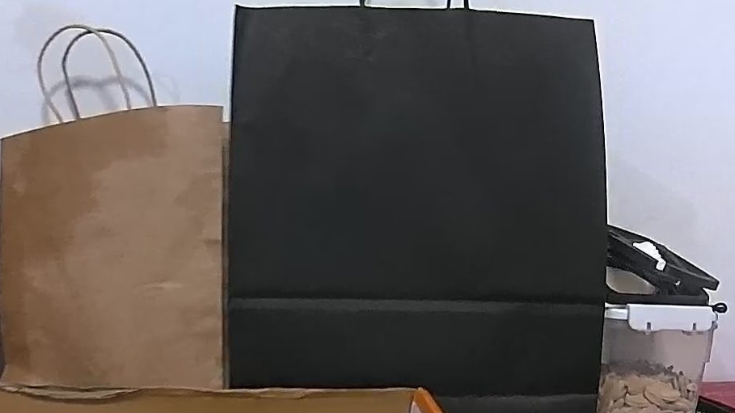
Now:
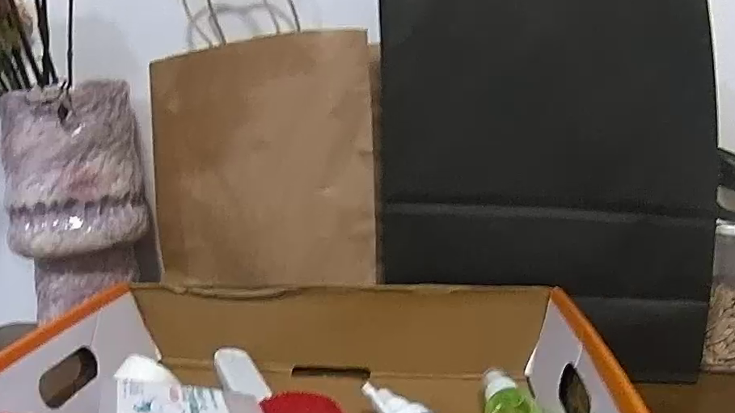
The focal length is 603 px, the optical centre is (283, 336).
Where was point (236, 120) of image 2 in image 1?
[80, 204]
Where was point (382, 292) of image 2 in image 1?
[225, 396]
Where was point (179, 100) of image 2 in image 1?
[26, 180]
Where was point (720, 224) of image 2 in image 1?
[609, 308]
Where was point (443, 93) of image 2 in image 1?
[296, 174]
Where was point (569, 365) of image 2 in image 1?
out of view
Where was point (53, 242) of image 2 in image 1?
out of view
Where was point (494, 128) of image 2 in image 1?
[352, 212]
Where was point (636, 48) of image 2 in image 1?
[515, 120]
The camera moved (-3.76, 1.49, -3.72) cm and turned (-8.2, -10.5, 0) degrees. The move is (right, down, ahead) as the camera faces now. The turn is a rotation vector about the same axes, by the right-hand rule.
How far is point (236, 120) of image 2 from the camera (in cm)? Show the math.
Same point in image 1: (80, 204)
Lens distortion: too large to triangulate
Estimated depth ≈ 48.4 cm
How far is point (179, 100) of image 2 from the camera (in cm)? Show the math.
Same point in image 1: (26, 180)
Lens distortion: too large to triangulate
Estimated depth ≈ 50.9 cm
